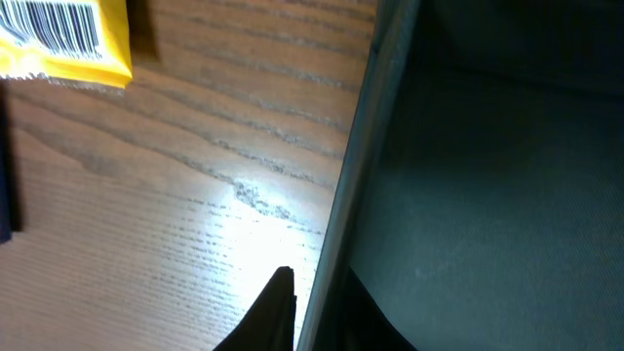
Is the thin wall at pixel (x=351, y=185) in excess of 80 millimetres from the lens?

yes

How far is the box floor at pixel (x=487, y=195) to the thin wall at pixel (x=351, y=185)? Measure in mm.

Roughly 53 millimetres in a straight line.

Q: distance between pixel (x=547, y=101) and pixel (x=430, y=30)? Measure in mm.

The distance is about 49 millimetres.

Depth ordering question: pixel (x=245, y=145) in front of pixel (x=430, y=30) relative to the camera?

no

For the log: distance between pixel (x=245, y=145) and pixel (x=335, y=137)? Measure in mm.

About 40 millimetres, straight-line.

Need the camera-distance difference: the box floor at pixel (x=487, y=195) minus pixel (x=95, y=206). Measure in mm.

I'd say -39 millimetres.

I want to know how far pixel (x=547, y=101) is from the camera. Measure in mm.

Pixel (x=547, y=101) sits about 113 millimetres away.

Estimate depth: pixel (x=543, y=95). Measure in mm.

Approximately 112 millimetres.

